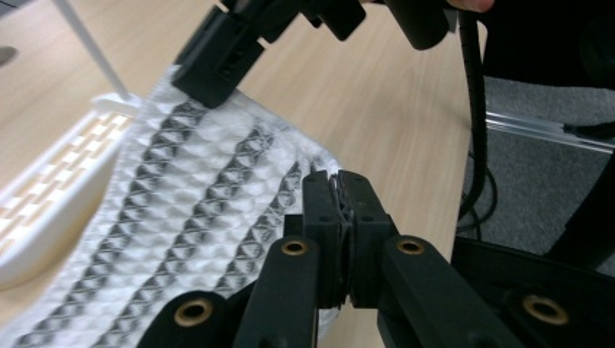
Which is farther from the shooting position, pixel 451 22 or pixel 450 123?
pixel 451 22

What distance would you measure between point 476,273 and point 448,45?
25.8 centimetres

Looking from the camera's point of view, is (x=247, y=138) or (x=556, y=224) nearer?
(x=247, y=138)

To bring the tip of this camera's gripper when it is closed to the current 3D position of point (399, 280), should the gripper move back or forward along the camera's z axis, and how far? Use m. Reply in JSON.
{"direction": "back", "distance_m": 0.051}

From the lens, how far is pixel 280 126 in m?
0.151

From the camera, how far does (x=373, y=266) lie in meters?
0.077

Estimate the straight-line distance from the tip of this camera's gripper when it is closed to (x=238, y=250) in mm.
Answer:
65

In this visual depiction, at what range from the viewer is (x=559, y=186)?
3.207 feet

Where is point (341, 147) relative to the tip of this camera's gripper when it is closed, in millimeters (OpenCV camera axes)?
(18, -28, 144)

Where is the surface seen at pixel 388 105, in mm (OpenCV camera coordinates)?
(74, -62, 284)

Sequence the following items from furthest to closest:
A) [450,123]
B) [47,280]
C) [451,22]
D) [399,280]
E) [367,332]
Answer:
[451,22]
[450,123]
[47,280]
[367,332]
[399,280]

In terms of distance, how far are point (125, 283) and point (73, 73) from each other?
29.4cm

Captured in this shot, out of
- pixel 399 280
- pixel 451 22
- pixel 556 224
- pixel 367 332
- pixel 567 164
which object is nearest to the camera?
pixel 399 280

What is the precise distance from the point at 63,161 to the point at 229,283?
191mm

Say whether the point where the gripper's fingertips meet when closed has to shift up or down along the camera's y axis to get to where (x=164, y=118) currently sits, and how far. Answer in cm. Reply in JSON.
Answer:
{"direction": "up", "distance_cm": 3.1}

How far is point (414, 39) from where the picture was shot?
0.181 metres

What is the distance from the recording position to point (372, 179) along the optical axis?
0.236 meters

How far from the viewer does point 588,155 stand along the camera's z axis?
1.041m

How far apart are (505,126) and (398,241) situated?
1.268 meters

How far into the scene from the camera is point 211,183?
14.8 centimetres

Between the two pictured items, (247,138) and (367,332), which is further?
(367,332)

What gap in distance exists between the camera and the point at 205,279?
14.9cm

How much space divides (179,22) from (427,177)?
0.351 metres

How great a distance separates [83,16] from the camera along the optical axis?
0.410 metres

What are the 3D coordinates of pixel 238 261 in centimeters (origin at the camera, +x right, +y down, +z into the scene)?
(-3.2, 4.3, 15.1)

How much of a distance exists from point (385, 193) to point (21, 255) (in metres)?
0.235

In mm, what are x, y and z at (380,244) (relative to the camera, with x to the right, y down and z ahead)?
(18, 17, 76)
